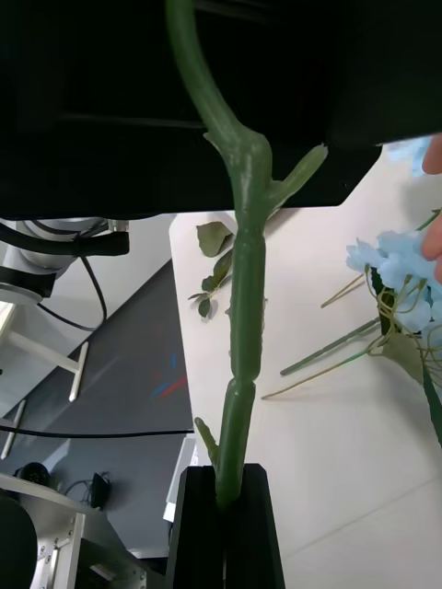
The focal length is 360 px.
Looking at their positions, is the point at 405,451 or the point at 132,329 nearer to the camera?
the point at 405,451

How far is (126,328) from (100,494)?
1240 millimetres

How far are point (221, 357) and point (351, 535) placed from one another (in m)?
0.295

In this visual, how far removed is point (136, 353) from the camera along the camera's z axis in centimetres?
246.9

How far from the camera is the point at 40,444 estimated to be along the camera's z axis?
279.7cm

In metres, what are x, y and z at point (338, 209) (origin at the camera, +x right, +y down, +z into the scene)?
(0.184, -0.130, 0.543)

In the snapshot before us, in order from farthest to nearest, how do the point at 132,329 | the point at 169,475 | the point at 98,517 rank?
the point at 132,329 → the point at 169,475 → the point at 98,517

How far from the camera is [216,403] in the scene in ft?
1.661

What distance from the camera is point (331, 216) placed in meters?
0.546

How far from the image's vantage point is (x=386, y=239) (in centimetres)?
29.4

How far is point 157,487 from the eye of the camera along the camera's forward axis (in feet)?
5.325

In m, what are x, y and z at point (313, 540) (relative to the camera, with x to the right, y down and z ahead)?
(0.087, 0.219, 0.320)

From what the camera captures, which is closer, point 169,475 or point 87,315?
point 169,475

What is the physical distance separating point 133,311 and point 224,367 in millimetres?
2428

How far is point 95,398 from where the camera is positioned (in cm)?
254.5

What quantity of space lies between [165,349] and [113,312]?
41.40 inches

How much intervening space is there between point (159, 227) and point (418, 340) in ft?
8.209

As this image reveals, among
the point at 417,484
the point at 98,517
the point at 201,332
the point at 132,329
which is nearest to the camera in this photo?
the point at 417,484

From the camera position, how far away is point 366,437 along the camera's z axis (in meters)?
0.337

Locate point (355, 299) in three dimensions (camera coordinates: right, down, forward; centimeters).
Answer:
(16.7, 0.5, 43.1)

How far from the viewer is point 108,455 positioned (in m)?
2.047

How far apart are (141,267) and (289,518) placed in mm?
2619

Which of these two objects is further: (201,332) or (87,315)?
(87,315)
